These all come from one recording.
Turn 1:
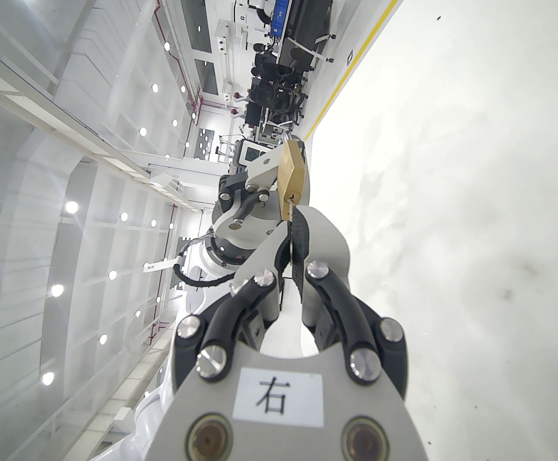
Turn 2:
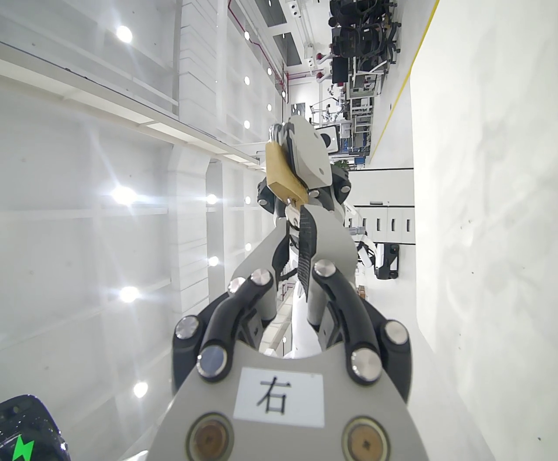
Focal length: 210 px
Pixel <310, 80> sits 21 feet from the camera.
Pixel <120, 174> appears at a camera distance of 10 feet.
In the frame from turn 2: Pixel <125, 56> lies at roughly 10 feet from the camera.
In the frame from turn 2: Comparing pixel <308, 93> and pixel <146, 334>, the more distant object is pixel <308, 93>.
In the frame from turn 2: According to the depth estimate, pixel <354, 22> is 12 feet from the camera.
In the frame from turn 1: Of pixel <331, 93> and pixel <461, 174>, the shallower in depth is pixel <461, 174>.
